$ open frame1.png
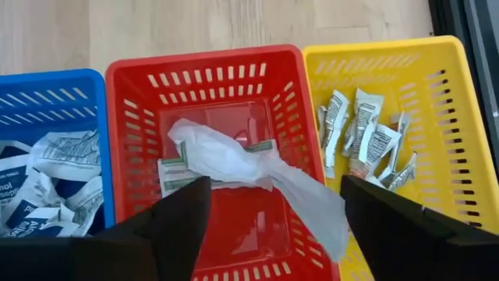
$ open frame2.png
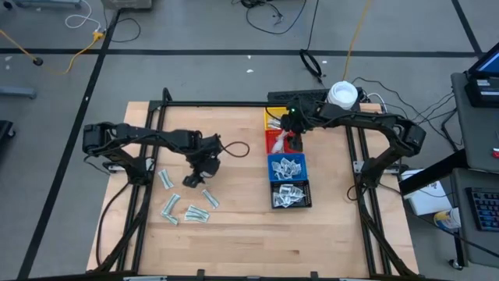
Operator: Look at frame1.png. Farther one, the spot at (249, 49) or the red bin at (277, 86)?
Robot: red bin at (277, 86)
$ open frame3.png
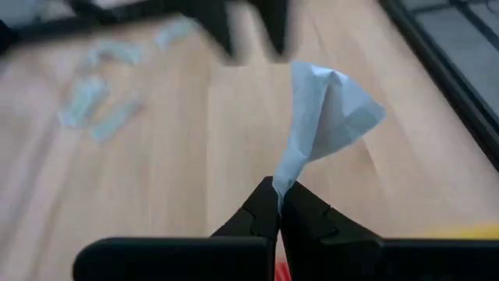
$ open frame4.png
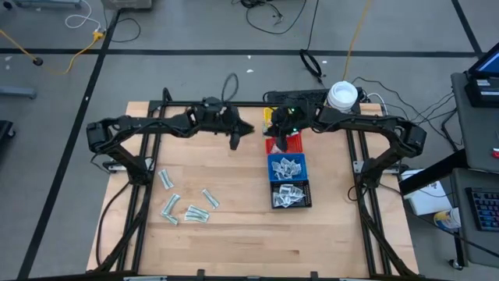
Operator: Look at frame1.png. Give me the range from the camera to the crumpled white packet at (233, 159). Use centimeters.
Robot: 17.4
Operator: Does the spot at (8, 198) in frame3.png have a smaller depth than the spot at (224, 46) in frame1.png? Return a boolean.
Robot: false
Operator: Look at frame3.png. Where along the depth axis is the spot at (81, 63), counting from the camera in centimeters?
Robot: 47.0
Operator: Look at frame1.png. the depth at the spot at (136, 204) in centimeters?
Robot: 14.5
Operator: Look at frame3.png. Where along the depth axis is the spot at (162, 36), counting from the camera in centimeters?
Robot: 47.6
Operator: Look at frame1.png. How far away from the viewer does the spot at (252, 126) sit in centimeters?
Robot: 19.7
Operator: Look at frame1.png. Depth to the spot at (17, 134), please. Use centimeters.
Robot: 17.6
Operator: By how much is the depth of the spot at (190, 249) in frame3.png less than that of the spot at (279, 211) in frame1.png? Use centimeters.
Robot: 15.6
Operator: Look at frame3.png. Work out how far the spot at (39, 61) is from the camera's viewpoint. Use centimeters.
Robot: 49.8
